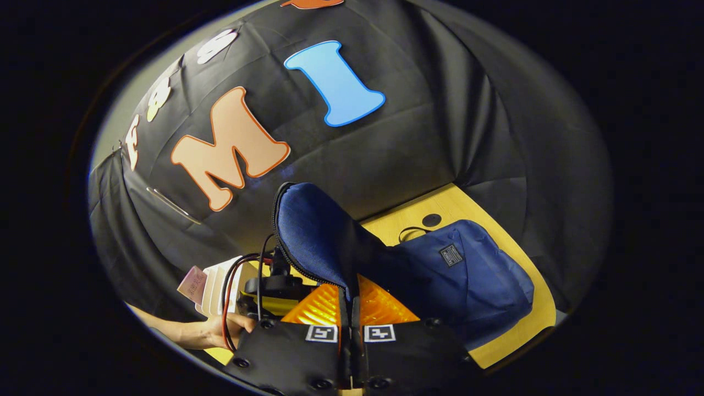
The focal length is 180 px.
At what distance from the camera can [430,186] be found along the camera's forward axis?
50.3 cm

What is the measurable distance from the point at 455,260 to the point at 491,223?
0.530 feet

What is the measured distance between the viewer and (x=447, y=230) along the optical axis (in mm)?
348

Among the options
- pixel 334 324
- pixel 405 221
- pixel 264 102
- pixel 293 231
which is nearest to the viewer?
pixel 334 324

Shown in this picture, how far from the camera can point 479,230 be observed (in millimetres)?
291

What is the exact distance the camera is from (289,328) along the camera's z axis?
62mm

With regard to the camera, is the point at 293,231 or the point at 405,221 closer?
the point at 293,231

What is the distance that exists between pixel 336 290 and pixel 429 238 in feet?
1.035

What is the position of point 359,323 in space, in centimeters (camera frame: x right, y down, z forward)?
(0.4, 7.5, 7.5)

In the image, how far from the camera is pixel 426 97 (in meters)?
0.340

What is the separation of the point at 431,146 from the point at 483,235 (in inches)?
11.50

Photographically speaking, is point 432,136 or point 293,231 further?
point 432,136

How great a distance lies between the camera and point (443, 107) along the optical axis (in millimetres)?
355

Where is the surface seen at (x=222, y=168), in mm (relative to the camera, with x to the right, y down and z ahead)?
(-386, -117, 407)

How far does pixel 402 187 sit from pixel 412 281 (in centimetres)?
30.1

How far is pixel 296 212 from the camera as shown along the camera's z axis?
0.120 meters

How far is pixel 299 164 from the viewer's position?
43.0cm

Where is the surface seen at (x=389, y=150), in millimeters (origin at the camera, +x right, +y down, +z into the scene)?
(94, -151, 421)

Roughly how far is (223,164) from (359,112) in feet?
1.360

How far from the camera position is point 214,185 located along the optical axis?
1.432 ft

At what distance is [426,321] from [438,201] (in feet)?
1.591

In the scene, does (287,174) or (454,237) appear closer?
(454,237)

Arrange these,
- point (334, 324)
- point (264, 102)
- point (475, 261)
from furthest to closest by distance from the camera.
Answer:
point (264, 102) > point (475, 261) > point (334, 324)
